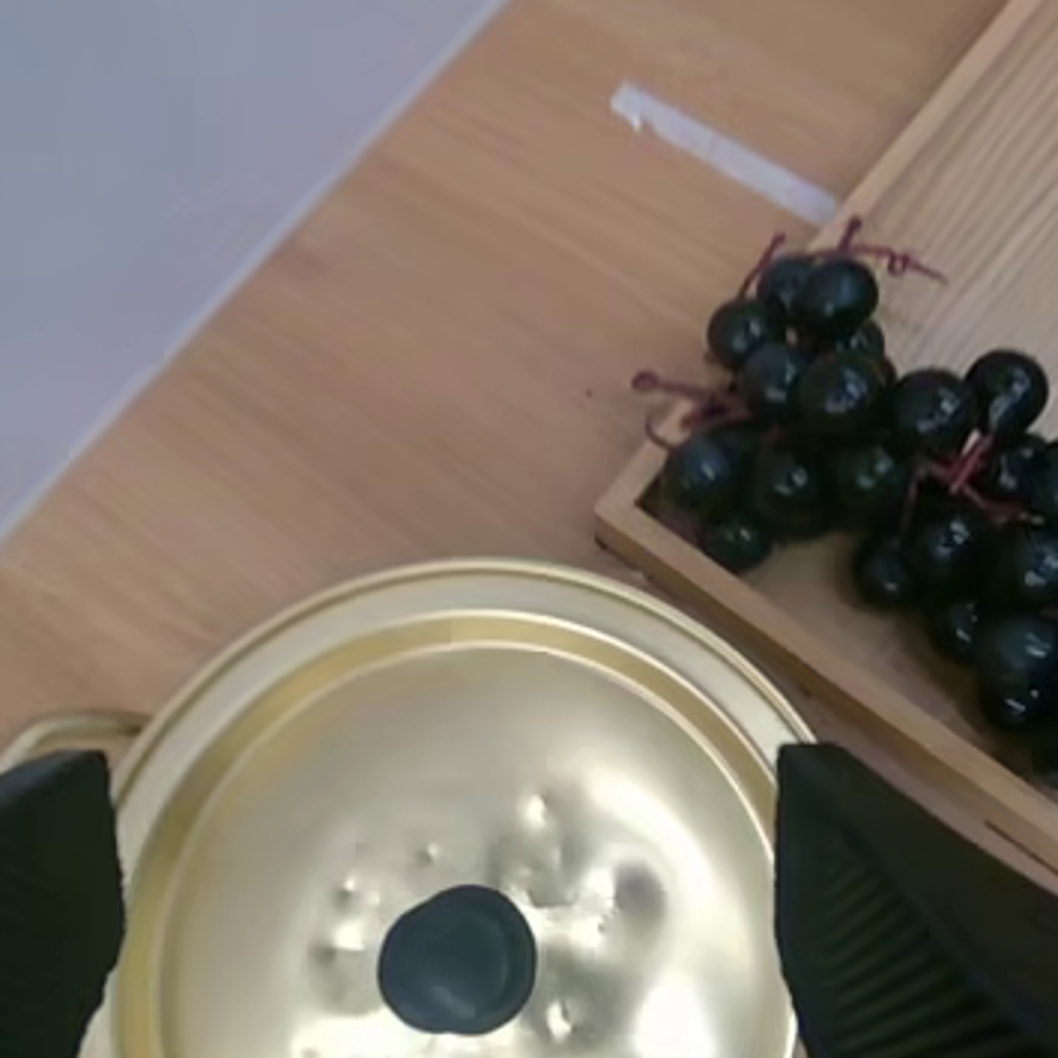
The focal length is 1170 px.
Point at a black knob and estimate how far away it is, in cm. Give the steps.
Pixel: (458, 954)
Edge pixels: (390, 1004), (528, 927)
Size in pixels = sqrt((528 - 390)**2 + (1004 - 927)**2) = 158 px
True size ~ 3.1 cm
Depth = focal length * true size / size in pixels = 1170 * 3.1 / 158 = 23.0 cm
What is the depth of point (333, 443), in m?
0.361
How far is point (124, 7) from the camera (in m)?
0.281
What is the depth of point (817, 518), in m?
0.298
